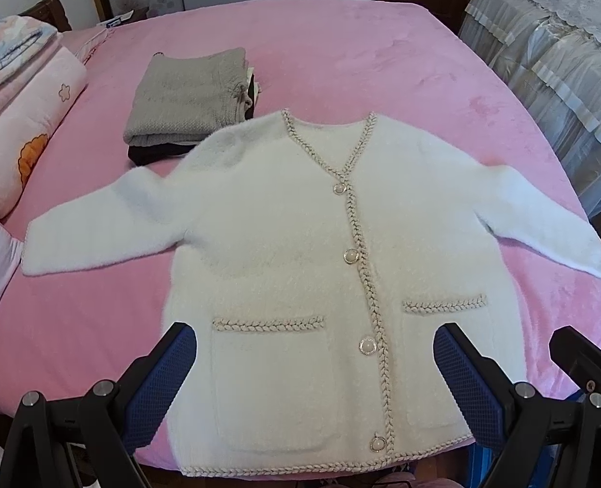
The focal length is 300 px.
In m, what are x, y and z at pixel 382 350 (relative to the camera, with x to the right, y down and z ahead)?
(0.105, 0.138, 0.360)

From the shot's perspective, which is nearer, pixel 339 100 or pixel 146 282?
pixel 146 282

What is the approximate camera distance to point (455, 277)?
410mm

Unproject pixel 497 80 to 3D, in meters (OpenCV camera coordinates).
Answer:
(0.655, -0.553, 0.735)

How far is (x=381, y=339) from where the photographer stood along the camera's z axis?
1.201 ft

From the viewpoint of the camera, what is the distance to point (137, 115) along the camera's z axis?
1.611ft

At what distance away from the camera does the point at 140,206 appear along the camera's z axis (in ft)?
1.53

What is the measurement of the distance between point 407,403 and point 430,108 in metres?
0.64

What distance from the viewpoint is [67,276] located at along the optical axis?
0.42 meters

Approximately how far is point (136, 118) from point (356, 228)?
465 millimetres

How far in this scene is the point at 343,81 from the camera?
26.79 inches

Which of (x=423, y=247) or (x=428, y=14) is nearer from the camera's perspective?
(x=423, y=247)

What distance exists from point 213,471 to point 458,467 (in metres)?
0.87

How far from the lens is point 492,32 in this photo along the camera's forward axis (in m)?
1.14

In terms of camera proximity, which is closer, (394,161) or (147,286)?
(147,286)

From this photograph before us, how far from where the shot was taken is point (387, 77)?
0.69 m

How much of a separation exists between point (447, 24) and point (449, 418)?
323.3 cm

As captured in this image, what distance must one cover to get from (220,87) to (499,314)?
65.3 cm

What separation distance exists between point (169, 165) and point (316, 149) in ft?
0.95

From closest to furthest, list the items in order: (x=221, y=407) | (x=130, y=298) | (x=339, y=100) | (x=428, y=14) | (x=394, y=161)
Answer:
(x=221, y=407) → (x=130, y=298) → (x=394, y=161) → (x=339, y=100) → (x=428, y=14)

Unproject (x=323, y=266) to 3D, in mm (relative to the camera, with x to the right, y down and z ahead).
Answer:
(32, 32, 424)

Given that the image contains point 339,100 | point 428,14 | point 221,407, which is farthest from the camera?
point 428,14

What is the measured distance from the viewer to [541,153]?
57.4cm
